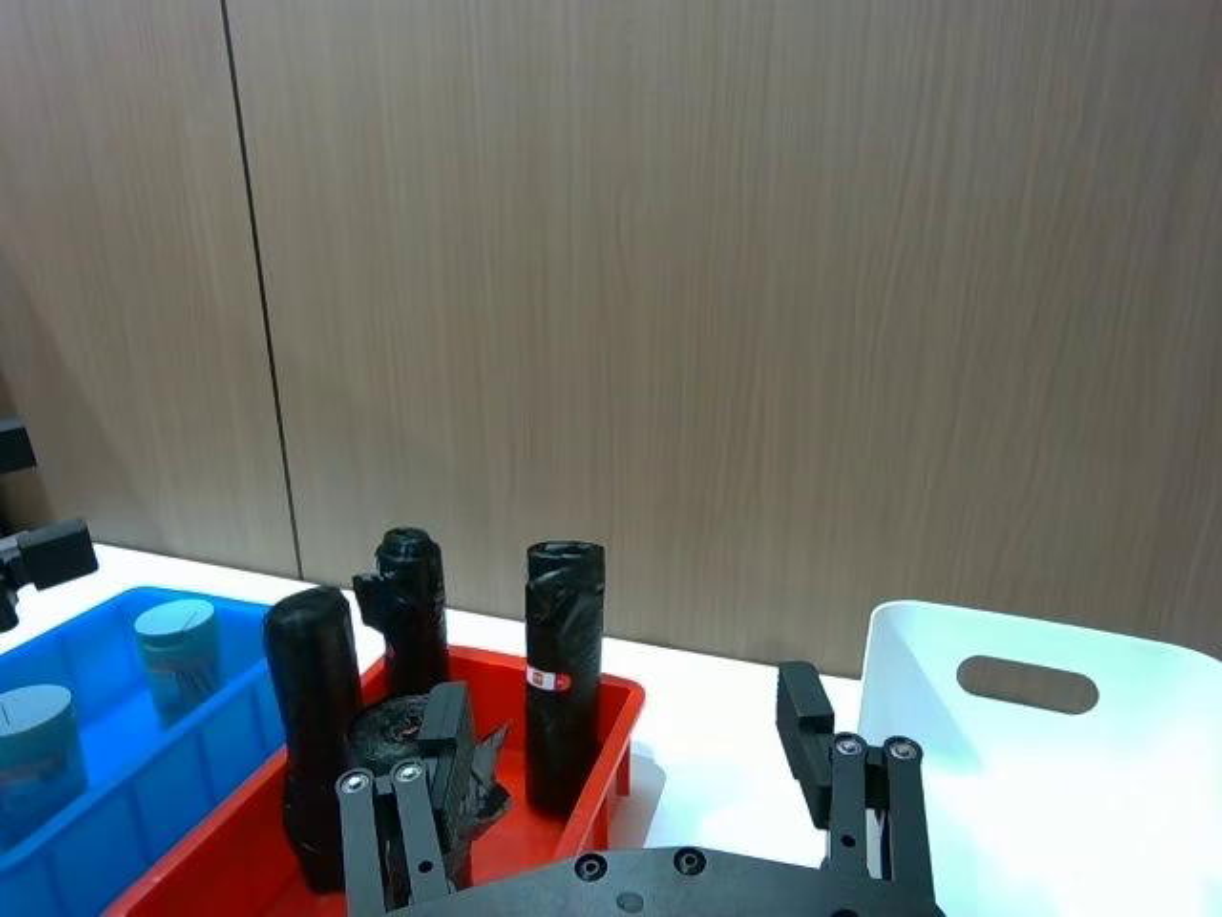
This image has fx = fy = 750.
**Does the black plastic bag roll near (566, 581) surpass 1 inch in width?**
Yes.

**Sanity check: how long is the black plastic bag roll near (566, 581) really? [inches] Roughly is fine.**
Roughly 6 inches.

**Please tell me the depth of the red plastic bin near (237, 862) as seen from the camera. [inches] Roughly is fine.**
Roughly 14 inches.

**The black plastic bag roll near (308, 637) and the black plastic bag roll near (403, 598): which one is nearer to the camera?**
The black plastic bag roll near (308, 637).

